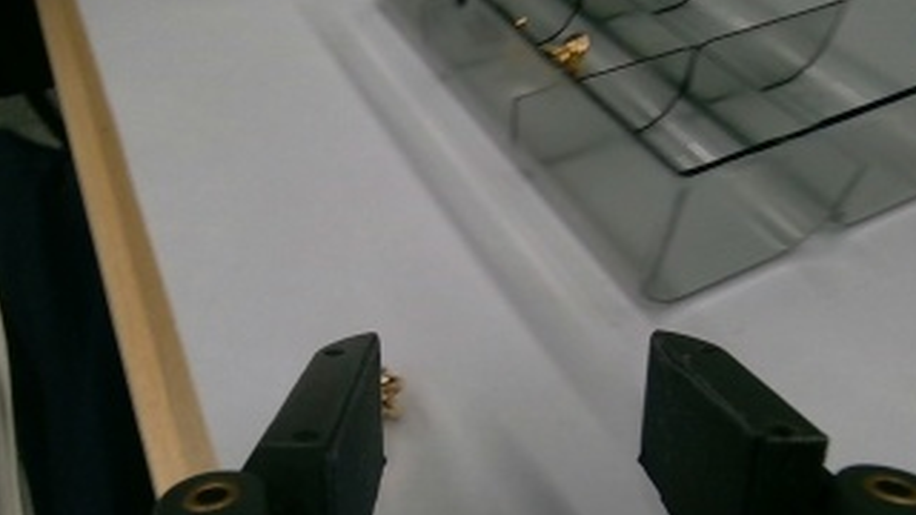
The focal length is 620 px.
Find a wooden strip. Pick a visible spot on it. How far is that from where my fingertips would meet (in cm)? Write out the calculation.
Where the fingertips would meet: pixel (511, 385), depth ≈ 11.2 cm
Wooden strip: pixel (178, 450), depth ≈ 13.4 cm
Forward = object depth - fingertip depth = 13.4 - 11.2 = 2.2 cm
Right of the fingertips ≈ -7.0 cm
Down from the fingertips ≈ 1.6 cm
Distance = √(forward² + right² + down²) = √(2.2² + (-7.0)² + 1.6²) = 7.5 cm
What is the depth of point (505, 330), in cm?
15.1
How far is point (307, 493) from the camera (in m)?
0.069
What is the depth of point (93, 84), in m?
0.218
